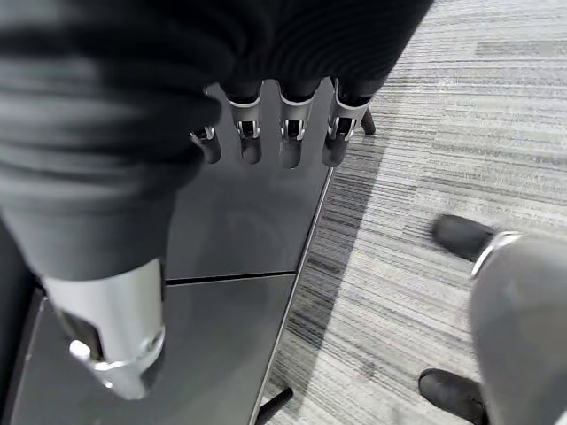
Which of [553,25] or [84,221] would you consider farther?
[553,25]

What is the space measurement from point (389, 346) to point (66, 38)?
656 mm

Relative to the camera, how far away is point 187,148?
7.3 cm

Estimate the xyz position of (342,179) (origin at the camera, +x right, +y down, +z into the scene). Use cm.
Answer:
(17.4, -11.1, 67.4)

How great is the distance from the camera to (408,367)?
55.0 cm

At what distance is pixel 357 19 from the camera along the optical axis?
0.06 m

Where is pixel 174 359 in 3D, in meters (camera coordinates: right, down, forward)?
(-0.097, 0.136, 0.284)

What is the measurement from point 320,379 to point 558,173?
23.73 inches

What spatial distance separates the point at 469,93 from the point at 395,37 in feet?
2.11

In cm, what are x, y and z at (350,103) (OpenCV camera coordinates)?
(3.5, -5.3, 12.2)

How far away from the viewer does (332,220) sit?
67.0cm

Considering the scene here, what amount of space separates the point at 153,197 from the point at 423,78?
0.72m

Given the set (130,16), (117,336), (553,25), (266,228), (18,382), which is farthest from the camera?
(553,25)

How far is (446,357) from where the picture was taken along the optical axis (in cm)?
52.3

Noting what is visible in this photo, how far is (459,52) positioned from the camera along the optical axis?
0.57 metres

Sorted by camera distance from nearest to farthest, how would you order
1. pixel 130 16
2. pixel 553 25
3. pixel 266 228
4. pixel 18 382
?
pixel 130 16, pixel 18 382, pixel 266 228, pixel 553 25

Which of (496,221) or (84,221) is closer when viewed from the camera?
(84,221)

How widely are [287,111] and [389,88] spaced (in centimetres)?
62.5

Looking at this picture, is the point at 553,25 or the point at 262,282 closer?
the point at 262,282

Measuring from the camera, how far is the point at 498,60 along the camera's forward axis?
539mm

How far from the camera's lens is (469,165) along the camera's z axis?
1.786 feet

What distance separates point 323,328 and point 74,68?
2.203 ft

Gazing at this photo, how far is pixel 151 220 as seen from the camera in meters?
0.07
